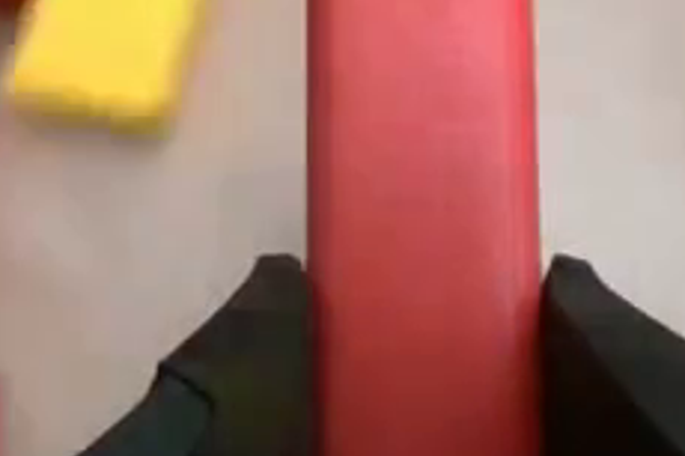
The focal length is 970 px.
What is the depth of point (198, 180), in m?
0.191
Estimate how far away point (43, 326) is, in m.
0.181
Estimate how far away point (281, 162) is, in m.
0.193
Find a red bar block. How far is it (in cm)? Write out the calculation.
Location: (424, 177)
Opposite edges: (312, 219), (538, 214)
Apparent size = sqrt((538 - 312)^2 + (219 - 214)^2) = 226 px
True size ≈ 2.2 cm
Depth = focal length * true size / apparent size = 970 * 2.2 / 226 = 9.4 cm
